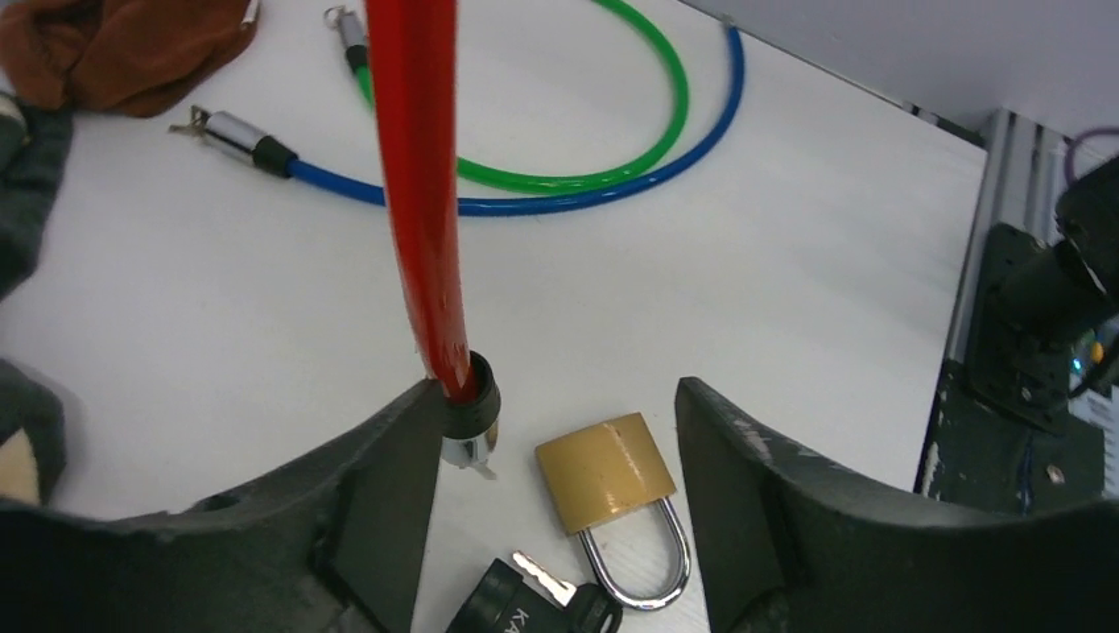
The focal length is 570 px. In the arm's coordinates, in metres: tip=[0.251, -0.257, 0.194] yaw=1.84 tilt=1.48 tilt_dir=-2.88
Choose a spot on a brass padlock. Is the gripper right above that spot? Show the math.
Brass padlock: pixel (614, 474)
Where the gripper would land: (524, 548)
Gap right in the picture: about 0.047 m
Gap up in the picture: about 0.036 m
Picture right, in the arm's axes = (cos(yaw), sin(yaw)) = (cos(1.84), sin(1.84)) = (-0.266, 0.964)
Picture up, in the arm's axes = (-sin(yaw), cos(yaw)) = (-0.964, -0.266)
Move = gap right * picture right + gap up * picture up = 0.047 * (-0.266, 0.964) + 0.036 * (-0.964, -0.266) = (-0.047, 0.036) m
New position = tip + move = (0.251, -0.257) + (-0.047, 0.036) = (0.204, -0.221) m
Length of the move = sqrt((-0.047)^2 + 0.036^2) = 0.059 m
Lined up (within 0.02 m)? 0.059 >= 0.02, so no
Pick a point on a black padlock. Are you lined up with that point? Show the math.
Black padlock: pixel (520, 607)
Where the gripper would land: (524, 548)
Gap right in the picture: about -0.001 m
Gap up in the picture: about -0.032 m
Picture right, in the arm's axes = (cos(yaw), sin(yaw)) = (cos(1.84), sin(1.84)) = (-0.266, 0.964)
Picture up, in the arm's axes = (-sin(yaw), cos(yaw)) = (-0.964, -0.266)
Move = gap right * picture right + gap up * picture up = -0.001 * (-0.266, 0.964) + (-0.032) * (-0.964, -0.266) = (0.031, 0.008) m
New position = tip + move = (0.251, -0.257) + (0.031, 0.008) = (0.282, -0.249) m
Length of the move = sqrt(0.031^2 + 0.008^2) = 0.032 m
Lined up (within 0.02 m)? 0.032 >= 0.02, so no
